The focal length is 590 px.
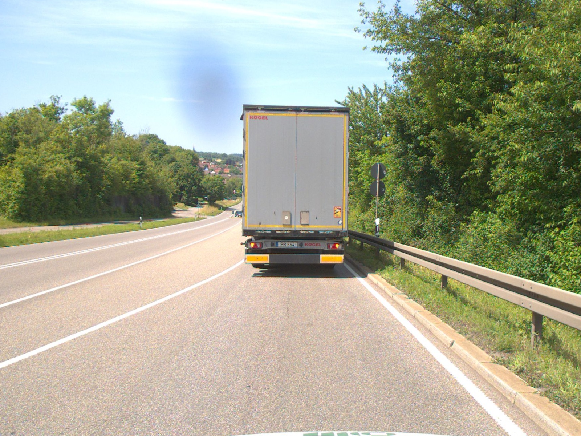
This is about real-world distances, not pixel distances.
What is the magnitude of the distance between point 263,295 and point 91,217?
56.8 m

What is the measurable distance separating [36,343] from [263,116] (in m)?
8.30

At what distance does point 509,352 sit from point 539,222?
7627 mm

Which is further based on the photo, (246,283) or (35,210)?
(35,210)

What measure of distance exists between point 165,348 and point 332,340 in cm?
196

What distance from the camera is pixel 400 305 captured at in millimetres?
9705

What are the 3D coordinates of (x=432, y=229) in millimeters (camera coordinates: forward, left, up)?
(21456, -5241, -402)

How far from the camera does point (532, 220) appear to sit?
1318cm

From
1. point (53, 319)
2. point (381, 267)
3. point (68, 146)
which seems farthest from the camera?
point (68, 146)

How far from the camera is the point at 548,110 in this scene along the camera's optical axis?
42.1 feet

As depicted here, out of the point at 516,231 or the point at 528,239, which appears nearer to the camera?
the point at 528,239

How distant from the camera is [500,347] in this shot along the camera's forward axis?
245 inches

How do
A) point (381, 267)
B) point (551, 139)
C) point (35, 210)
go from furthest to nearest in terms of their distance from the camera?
point (35, 210), point (381, 267), point (551, 139)

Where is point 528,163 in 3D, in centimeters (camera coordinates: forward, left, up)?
(1215, -503, 109)

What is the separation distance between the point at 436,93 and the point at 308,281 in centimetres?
671

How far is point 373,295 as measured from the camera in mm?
11120

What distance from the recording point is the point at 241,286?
529 inches

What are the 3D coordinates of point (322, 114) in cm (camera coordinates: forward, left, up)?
(1401, -77, 235)

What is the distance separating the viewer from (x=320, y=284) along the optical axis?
13276 mm

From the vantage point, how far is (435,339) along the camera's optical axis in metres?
7.12

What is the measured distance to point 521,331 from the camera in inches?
263

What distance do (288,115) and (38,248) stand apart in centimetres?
1545

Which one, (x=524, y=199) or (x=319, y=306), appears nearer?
(x=319, y=306)
